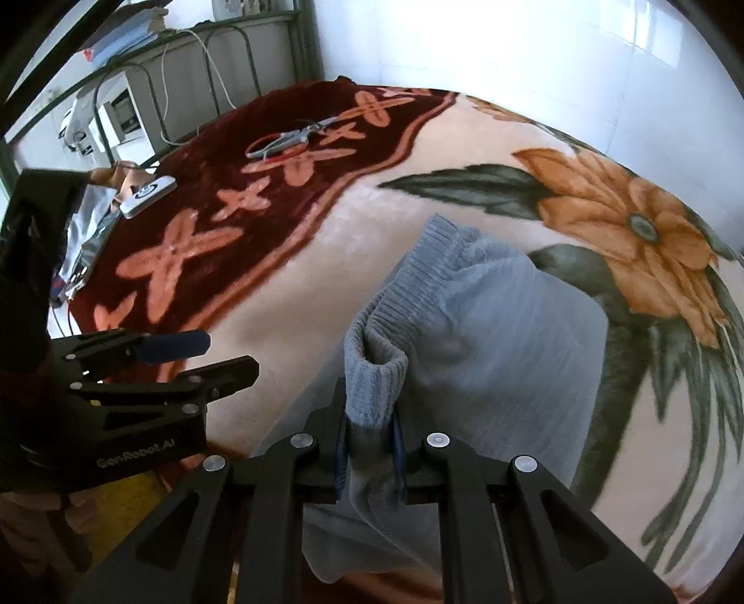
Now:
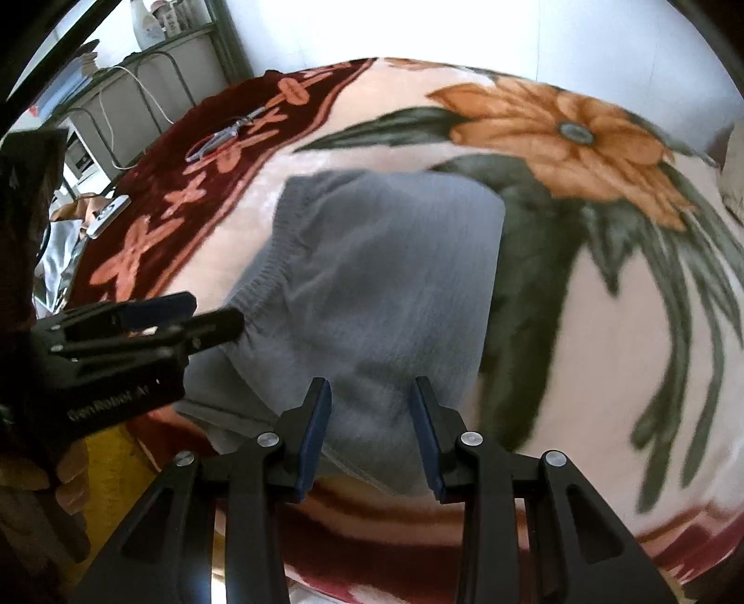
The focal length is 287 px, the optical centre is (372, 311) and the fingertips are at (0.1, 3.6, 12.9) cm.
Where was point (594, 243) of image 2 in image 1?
[655, 367]
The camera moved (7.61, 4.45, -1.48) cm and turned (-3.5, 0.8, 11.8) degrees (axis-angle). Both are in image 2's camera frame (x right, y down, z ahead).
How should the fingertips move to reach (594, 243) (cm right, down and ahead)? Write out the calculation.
Same point in image 1: (655, 367)
Lens distortion: too large to triangulate
Depth by eye: about 18.1 cm
Right of the camera: about 18.5 cm
Down from the camera: about -5.7 cm
Offset = (right, down, depth) - fingertips = (18.5, -5.7, 18.1) - (0.1, 3.6, 12.9) = (18.4, -9.3, 5.2) cm
Between the fingers? no
